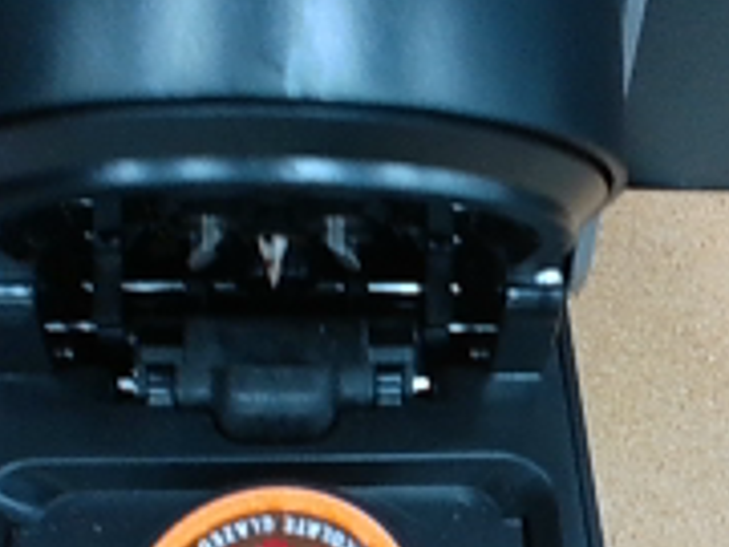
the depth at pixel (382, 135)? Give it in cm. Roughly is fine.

It's 14 cm away.

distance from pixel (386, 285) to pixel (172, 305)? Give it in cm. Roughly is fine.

Looks like 4 cm.

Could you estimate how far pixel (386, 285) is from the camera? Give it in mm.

249 mm.

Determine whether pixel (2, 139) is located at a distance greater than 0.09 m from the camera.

Yes.

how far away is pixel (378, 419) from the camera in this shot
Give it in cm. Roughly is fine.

About 24 cm.

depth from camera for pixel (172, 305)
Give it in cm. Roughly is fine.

Somewhere near 24 cm.

